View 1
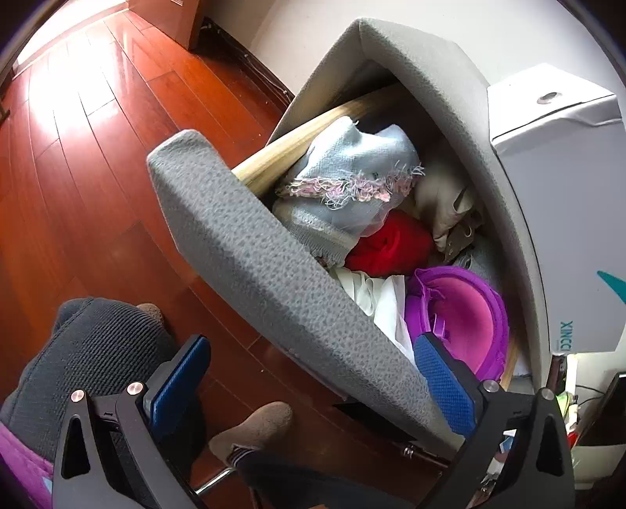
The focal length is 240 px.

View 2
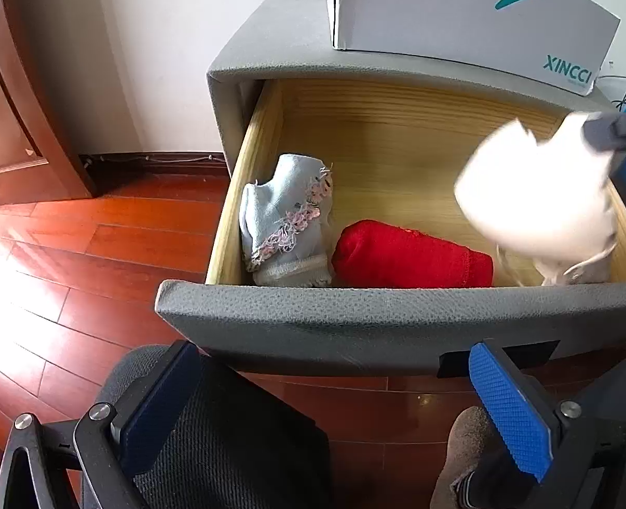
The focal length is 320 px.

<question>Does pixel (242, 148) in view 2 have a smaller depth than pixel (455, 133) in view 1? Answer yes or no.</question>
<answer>No</answer>
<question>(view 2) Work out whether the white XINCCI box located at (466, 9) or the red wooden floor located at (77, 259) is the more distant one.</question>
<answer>The red wooden floor</answer>
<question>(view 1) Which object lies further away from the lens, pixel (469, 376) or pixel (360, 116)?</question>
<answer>Pixel (360, 116)</answer>
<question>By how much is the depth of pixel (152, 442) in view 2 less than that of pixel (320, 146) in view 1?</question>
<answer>4.7 cm</answer>
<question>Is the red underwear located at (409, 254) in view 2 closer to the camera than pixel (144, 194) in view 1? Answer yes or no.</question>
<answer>Yes</answer>
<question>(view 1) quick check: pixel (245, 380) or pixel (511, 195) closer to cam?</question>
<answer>Pixel (511, 195)</answer>
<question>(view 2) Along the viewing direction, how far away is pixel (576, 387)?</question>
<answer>Approx. 53.5 cm</answer>
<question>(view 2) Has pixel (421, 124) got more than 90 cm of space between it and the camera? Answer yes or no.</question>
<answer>No</answer>
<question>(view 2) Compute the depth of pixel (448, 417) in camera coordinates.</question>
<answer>Approx. 56.7 cm</answer>
